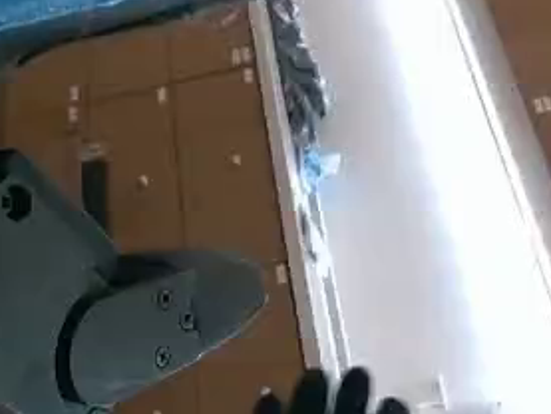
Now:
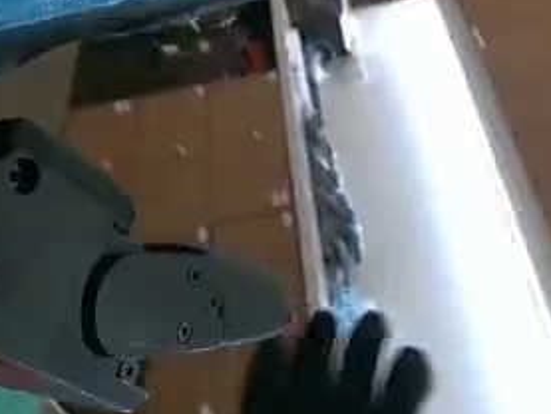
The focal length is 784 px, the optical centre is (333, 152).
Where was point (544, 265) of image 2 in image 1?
[507, 110]
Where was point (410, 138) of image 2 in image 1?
out of view
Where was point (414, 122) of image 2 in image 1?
out of view
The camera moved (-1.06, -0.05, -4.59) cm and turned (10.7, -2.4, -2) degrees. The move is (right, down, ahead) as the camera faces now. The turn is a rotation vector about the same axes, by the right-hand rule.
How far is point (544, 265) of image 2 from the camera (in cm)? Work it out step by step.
In image 1: (507, 110)
Lens distortion: small
Corrected for the turn = (507, 110) rotated by (-10.7, 2.4, 2) degrees = (542, 264)
Disparity in x = 542 - 544 = -2 px, too small to triangulate
Depth ≈ 237.8 cm
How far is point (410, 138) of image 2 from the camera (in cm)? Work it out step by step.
In image 1: out of view, so can't triangulate
Depth ≈ 320.3 cm
